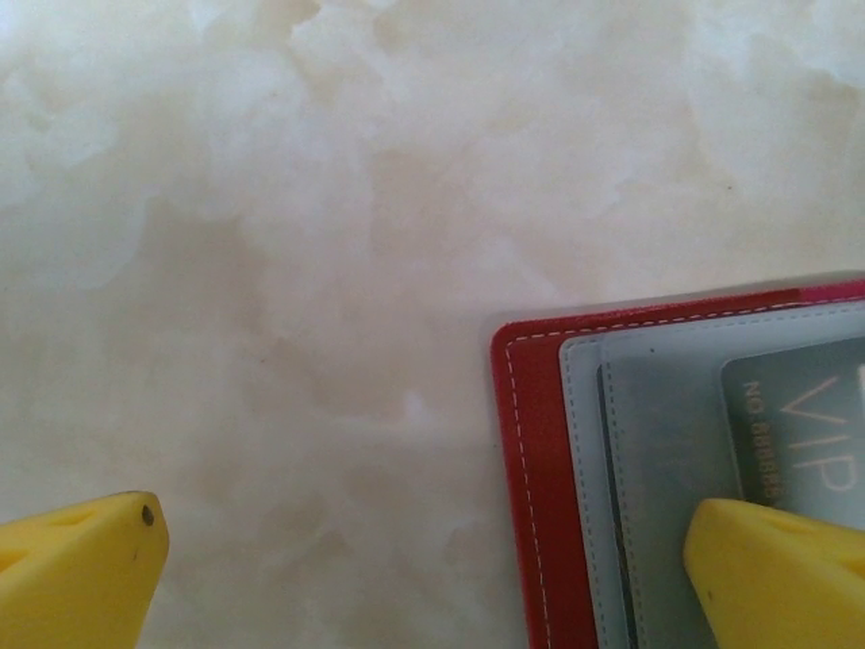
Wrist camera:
side offset the wallet @ (x=644, y=411): 39 millimetres right
hand move to the red card holder @ (x=527, y=375): 19 millimetres right, 20 millimetres up, 18 millimetres forward
tool tip to the wallet @ (x=644, y=411) along axis: 11 millimetres
